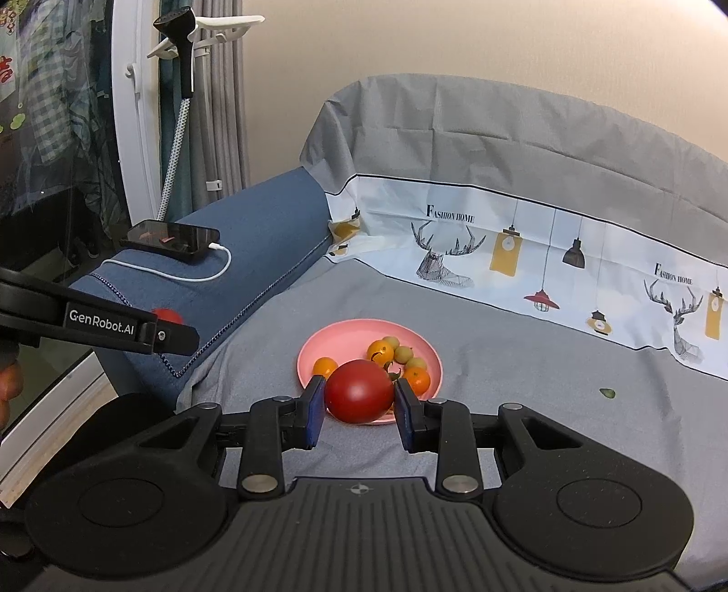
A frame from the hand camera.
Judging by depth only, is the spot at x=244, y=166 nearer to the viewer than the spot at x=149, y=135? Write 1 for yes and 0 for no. 0
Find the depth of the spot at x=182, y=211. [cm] 90.1 cm
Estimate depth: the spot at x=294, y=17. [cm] 79.4 cm
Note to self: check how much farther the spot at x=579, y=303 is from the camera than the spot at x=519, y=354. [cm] 11.2 cm
